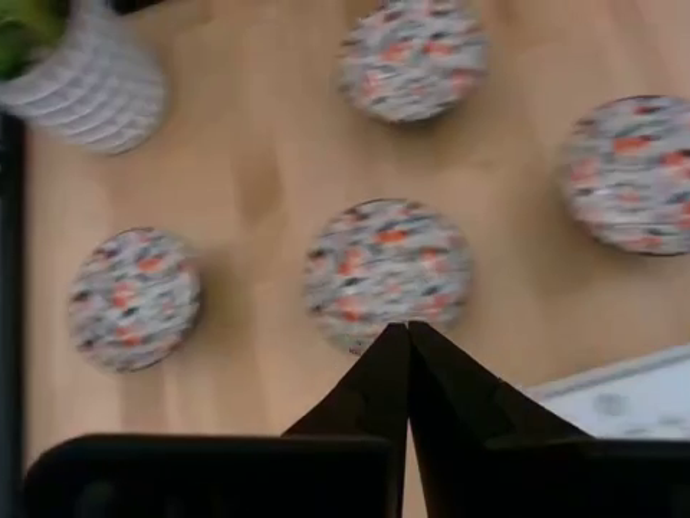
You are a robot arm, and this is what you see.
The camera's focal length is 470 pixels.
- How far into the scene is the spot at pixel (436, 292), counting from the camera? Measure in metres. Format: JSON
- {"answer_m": 0.367}
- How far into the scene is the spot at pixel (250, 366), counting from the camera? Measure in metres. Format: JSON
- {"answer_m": 0.414}
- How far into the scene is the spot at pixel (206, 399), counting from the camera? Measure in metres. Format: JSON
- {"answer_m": 0.417}
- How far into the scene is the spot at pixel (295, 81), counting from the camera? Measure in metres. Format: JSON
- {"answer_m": 0.482}
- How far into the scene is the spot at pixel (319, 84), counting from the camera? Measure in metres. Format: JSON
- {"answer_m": 0.474}
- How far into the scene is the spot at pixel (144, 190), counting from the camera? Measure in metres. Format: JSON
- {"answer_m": 0.492}
